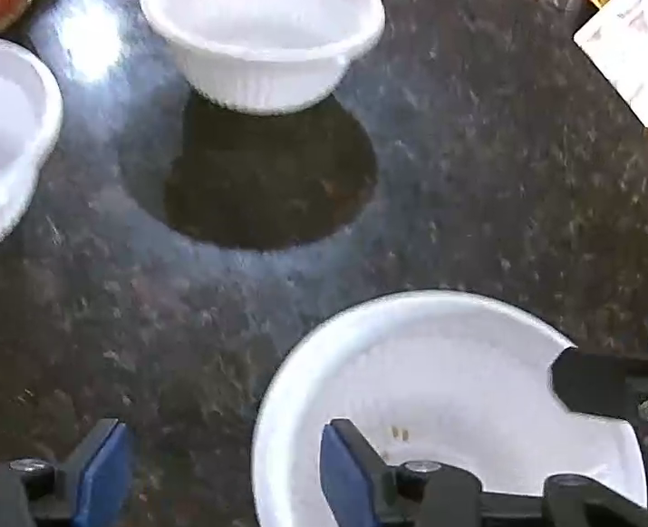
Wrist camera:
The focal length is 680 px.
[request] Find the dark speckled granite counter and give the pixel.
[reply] x=492, y=122
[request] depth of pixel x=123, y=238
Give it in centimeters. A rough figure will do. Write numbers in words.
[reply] Twenty-nine centimetres
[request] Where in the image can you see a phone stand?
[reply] Not in view
